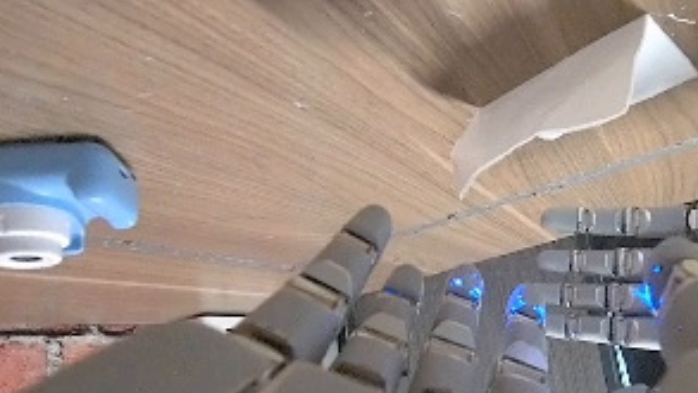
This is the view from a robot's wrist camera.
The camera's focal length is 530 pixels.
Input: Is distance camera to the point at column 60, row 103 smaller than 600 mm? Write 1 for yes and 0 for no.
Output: 1
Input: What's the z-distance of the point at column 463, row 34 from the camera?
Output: 243 mm
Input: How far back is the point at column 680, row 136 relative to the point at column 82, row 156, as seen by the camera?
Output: 74 mm
